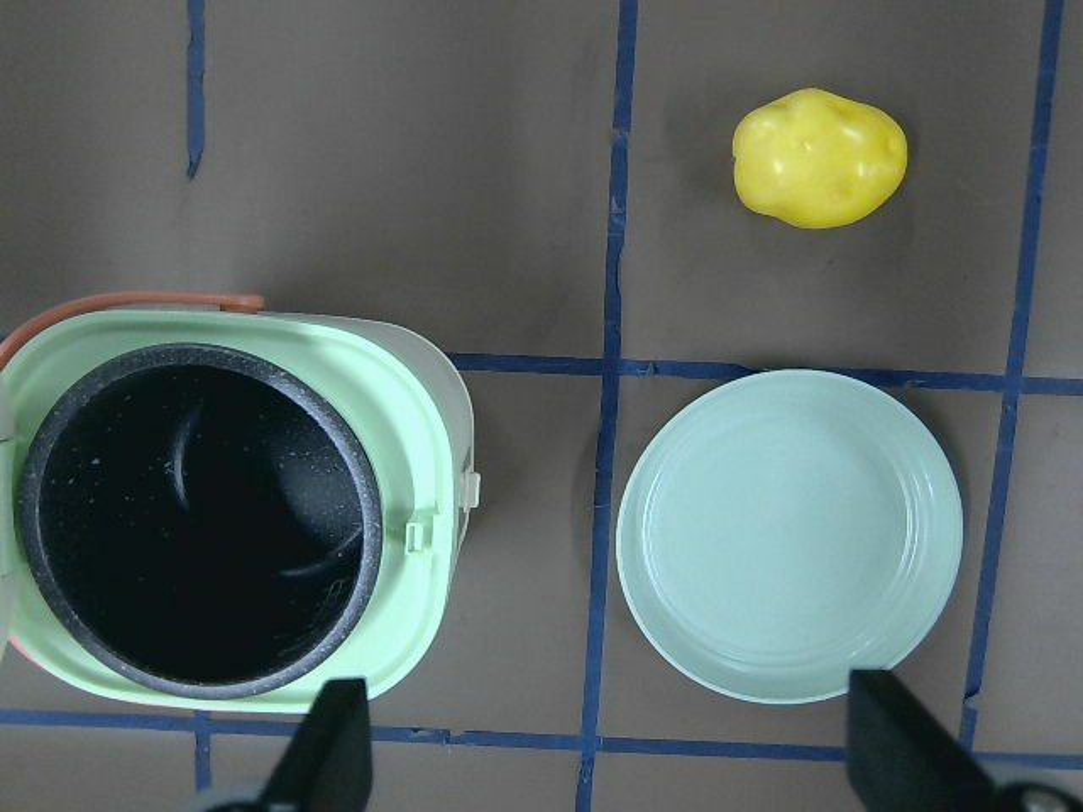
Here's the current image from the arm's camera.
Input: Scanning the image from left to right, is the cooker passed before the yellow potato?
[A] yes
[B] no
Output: [A]
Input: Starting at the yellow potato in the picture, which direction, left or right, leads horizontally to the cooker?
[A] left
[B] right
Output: [A]
